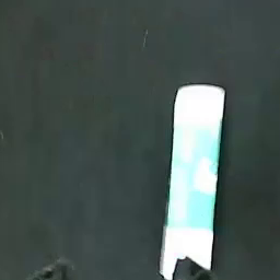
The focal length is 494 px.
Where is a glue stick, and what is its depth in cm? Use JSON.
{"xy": [194, 179], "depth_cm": 20.2}
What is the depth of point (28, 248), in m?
0.211
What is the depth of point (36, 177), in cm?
21.0
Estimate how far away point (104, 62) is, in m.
0.212
